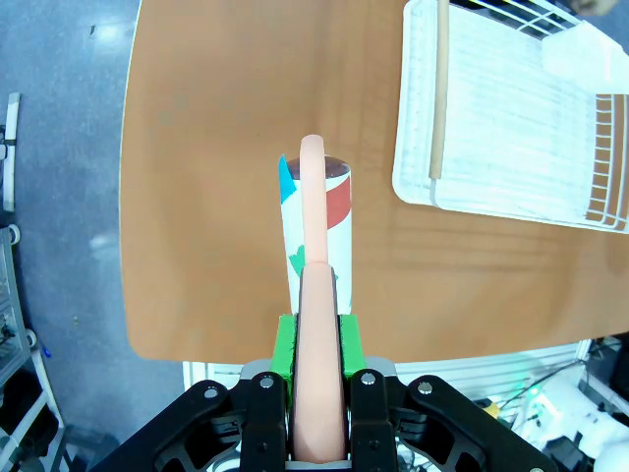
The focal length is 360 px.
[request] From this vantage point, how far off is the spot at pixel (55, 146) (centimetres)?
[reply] 115.1 centimetres or so.
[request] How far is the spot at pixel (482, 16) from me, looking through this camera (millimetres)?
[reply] I'd say 453 millimetres.
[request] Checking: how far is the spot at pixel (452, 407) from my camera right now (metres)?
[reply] Its depth is about 0.090 metres.
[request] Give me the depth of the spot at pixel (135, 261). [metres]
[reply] 0.464 metres or so.
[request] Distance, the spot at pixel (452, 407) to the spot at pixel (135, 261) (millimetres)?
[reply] About 476 millimetres apart.
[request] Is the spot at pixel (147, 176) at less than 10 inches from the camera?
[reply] nope
